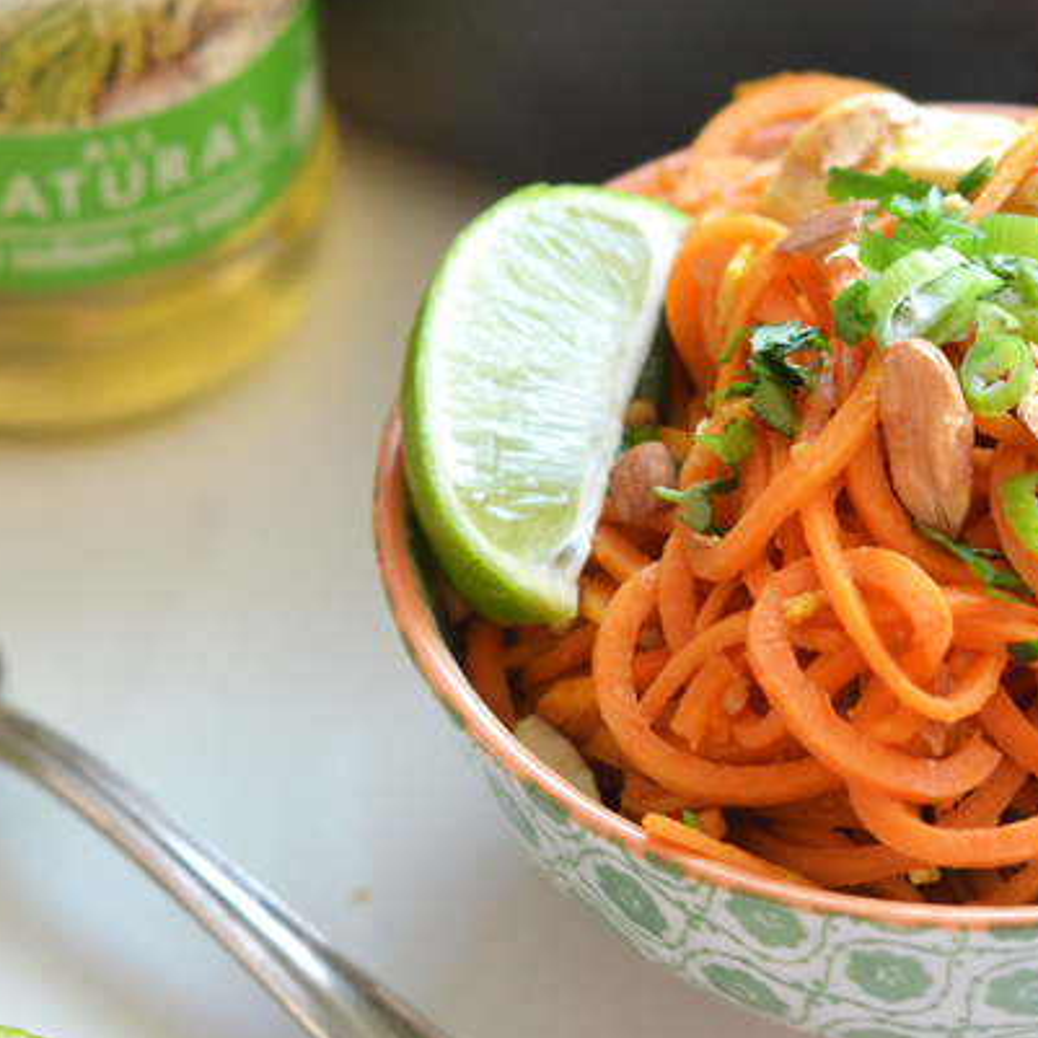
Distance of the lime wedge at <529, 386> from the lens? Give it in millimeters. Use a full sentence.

The lime wedge at <529, 386> appears at a camera distance of 436 millimeters.

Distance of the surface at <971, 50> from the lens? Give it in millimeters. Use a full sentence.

The surface at <971, 50> appears at a camera distance of 508 millimeters.

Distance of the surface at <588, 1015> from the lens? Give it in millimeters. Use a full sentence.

The surface at <588, 1015> appears at a camera distance of 453 millimeters.

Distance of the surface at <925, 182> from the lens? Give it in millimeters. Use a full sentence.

The surface at <925, 182> appears at a camera distance of 441 millimeters.

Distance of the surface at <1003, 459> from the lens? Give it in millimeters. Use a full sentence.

The surface at <1003, 459> appears at a camera distance of 414 millimeters.

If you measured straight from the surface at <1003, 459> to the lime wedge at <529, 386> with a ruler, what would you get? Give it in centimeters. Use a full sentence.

distance from the surface at <1003, 459> to the lime wedge at <529, 386> is roughly 5.4 centimeters

